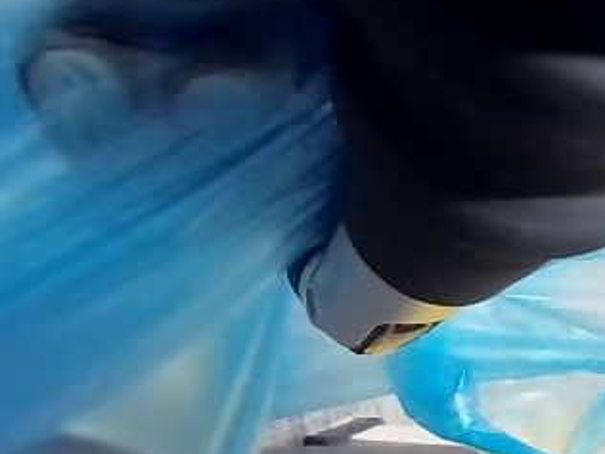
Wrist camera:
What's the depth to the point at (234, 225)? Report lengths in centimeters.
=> about 9.8 centimeters
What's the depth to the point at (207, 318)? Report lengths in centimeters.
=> about 10.6 centimeters
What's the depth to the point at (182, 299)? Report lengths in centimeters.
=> about 10.4 centimeters
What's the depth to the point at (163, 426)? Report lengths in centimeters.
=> about 11.8 centimeters
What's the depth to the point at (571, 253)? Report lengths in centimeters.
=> about 6.5 centimeters
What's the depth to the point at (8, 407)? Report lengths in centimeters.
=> about 11.2 centimeters
